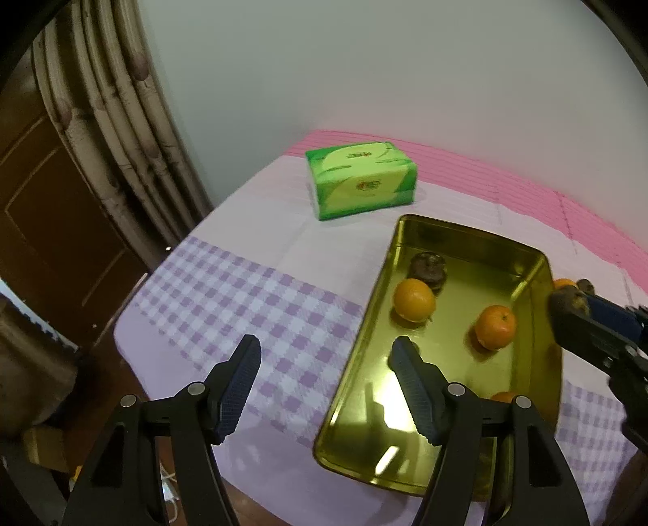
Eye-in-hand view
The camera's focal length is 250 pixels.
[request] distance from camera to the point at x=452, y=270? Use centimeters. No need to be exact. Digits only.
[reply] 25
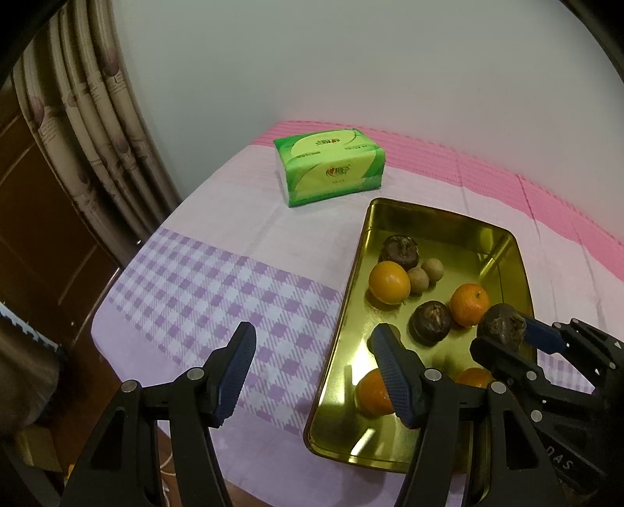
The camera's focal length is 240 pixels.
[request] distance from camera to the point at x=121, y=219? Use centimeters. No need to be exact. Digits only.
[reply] 84
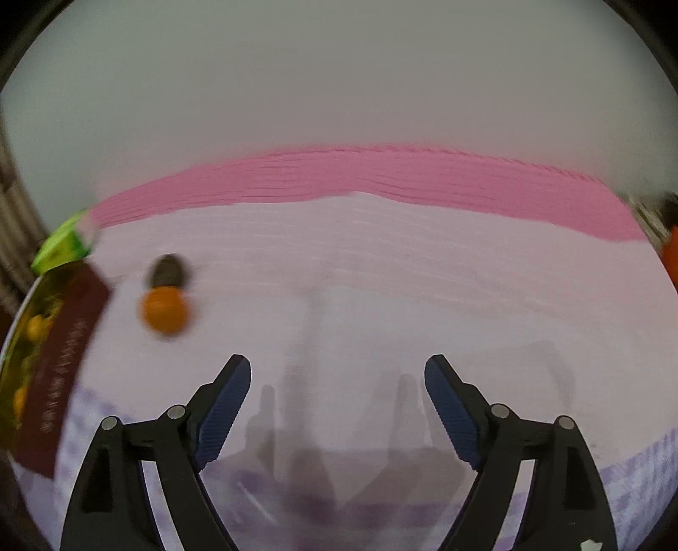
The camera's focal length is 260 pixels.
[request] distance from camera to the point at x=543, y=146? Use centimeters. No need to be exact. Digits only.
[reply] 29
